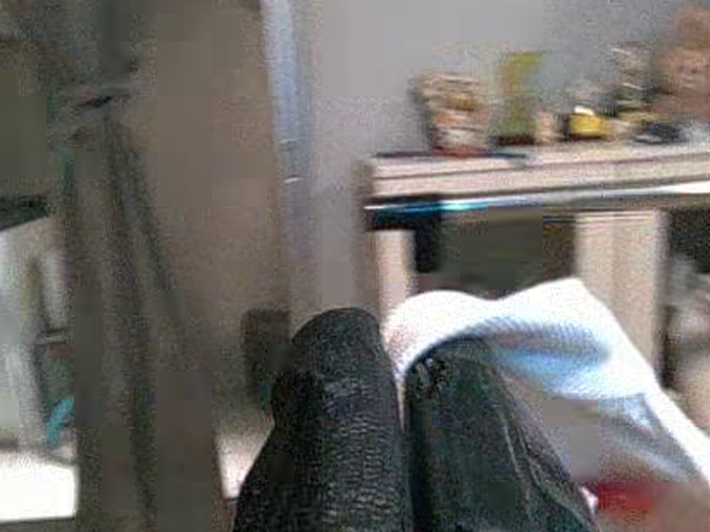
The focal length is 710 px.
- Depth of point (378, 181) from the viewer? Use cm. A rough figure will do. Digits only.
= 96
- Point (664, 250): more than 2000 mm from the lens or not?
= no
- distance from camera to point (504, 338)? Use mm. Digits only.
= 88
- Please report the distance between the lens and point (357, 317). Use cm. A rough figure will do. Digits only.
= 9
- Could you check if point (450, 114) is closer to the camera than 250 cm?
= yes
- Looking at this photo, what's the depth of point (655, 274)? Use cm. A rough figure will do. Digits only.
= 102
